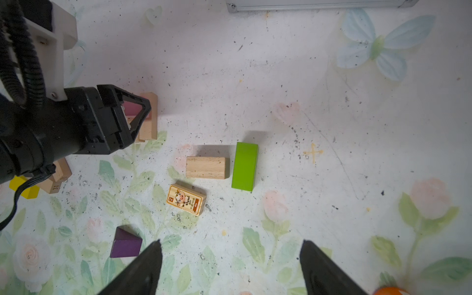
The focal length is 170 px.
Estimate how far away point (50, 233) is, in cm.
33.6
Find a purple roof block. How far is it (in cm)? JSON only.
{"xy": [126, 243], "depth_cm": 27.4}
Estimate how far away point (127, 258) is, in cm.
29.3
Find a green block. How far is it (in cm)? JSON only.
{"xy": [246, 150], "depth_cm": 22.5}
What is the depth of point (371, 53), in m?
0.22
